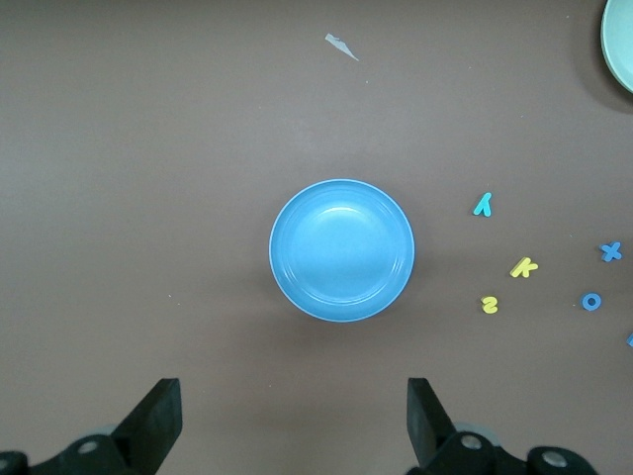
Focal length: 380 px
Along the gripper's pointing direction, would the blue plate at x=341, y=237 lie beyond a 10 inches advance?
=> yes
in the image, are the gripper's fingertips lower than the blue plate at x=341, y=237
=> yes
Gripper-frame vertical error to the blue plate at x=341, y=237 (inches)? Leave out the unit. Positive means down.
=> -1.4
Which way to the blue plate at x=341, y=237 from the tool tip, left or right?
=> right
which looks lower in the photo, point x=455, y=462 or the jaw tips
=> point x=455, y=462
